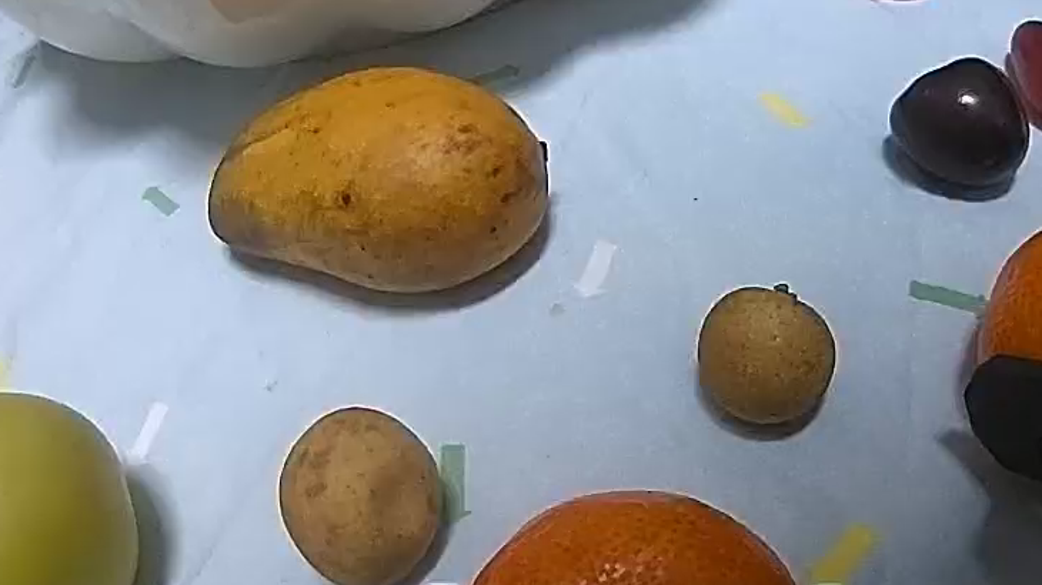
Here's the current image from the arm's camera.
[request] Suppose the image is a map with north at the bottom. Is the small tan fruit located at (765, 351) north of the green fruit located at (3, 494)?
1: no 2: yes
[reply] 1
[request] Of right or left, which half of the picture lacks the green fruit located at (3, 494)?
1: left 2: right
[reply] 2
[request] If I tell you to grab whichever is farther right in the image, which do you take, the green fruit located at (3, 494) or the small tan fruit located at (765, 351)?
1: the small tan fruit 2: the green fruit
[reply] 1
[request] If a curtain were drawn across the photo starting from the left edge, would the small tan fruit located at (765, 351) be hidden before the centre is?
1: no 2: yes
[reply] 1
